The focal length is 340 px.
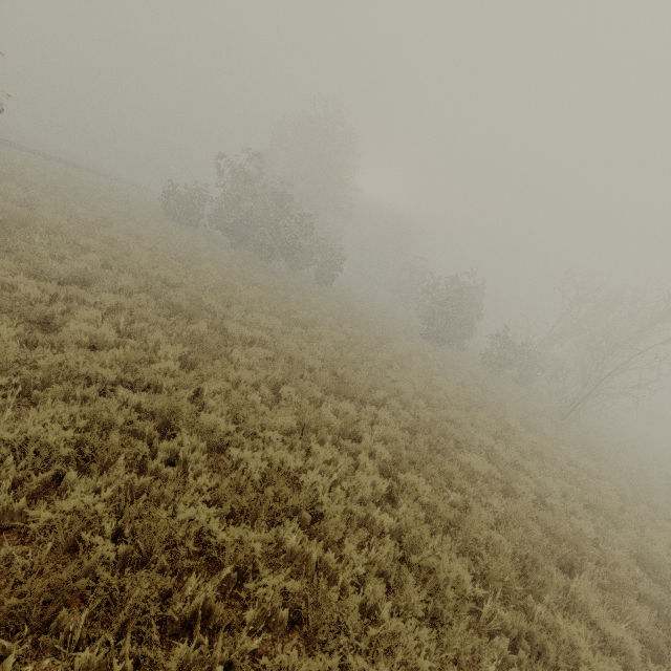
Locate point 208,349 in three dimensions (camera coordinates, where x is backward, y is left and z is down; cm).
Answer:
(-826, 314, 35)

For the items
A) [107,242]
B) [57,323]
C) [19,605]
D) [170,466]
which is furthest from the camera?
[107,242]

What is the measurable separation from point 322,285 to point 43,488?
29284mm

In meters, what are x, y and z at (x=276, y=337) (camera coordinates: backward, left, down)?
(-11.31, 2.00, 0.05)

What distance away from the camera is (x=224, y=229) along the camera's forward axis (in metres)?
25.9

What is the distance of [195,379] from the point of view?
6.64 metres

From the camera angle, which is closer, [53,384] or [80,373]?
[53,384]

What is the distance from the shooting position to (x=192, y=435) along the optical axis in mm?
5316

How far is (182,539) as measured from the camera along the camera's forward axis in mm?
3725

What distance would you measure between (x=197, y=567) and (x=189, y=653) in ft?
3.08

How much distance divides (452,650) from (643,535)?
28.1ft

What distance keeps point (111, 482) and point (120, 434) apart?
31.0 inches

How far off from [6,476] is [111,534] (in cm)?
121

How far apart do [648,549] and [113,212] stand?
26.1 meters

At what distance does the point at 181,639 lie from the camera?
280 centimetres

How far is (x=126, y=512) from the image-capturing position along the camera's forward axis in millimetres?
3580

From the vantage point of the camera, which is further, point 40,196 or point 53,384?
point 40,196

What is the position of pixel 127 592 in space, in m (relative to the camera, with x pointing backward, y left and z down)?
(-2.85, 1.77, 2.19)

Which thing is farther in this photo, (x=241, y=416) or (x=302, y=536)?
(x=241, y=416)

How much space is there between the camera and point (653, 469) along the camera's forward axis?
18.9 metres

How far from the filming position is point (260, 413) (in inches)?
261

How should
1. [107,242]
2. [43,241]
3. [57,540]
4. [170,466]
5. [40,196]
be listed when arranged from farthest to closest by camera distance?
[40,196]
[107,242]
[43,241]
[170,466]
[57,540]
